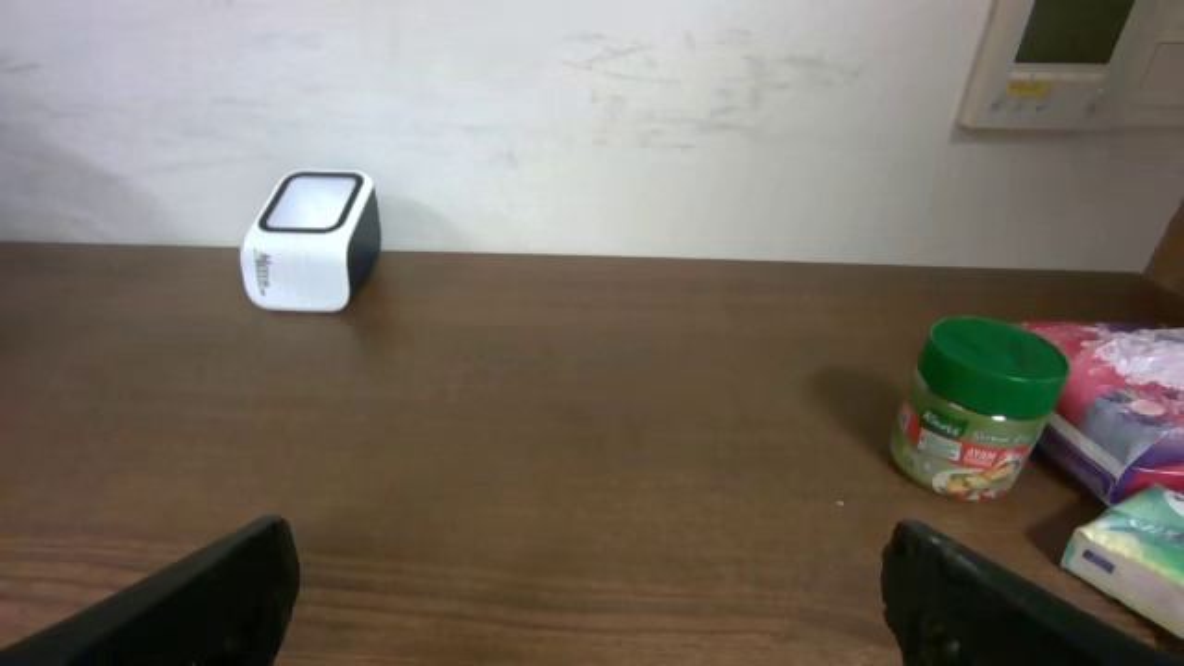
the green-lidded jar long side:
10.1 cm.
direct distance the green wipes pack at pixel column 1123, row 554–the green-lidded jar at pixel column 992, row 370:
9.5 cm.
lens-to-green wipes pack distance:
26.9 cm.
